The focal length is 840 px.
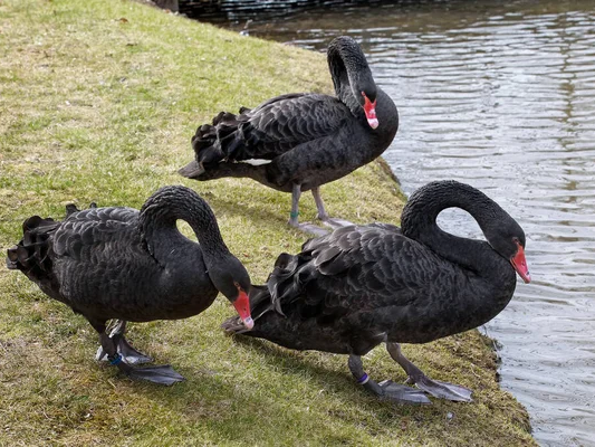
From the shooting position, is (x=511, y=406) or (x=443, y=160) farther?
(x=443, y=160)

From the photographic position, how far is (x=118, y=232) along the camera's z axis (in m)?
4.57

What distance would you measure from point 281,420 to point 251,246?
2165 mm

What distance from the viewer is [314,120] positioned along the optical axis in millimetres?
6694

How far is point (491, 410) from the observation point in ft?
16.4

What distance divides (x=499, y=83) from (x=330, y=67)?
5235 millimetres

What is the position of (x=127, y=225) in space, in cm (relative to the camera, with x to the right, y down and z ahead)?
(-93, 1, 460)

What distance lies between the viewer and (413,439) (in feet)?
14.6

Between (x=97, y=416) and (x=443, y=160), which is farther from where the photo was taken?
(x=443, y=160)

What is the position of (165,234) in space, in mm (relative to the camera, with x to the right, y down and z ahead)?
(-693, 56, 4415)

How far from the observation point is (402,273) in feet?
15.3

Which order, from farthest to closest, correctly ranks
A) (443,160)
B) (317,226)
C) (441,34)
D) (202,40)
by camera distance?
(441,34) > (202,40) > (443,160) > (317,226)

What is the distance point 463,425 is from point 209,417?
1452 millimetres

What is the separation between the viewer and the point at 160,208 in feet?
14.4

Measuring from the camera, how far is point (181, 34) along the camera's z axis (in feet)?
40.1

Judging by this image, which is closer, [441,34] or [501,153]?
[501,153]

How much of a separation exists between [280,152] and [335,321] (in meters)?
2.29

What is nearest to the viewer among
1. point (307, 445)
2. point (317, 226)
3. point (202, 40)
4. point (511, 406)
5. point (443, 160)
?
point (307, 445)

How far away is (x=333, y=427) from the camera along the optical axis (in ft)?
14.4

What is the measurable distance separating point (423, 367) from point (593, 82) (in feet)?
25.2

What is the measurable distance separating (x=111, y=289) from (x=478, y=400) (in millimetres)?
2276

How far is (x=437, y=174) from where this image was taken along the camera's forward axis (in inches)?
359

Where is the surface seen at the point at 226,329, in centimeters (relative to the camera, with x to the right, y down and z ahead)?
(-43, 63, 504)
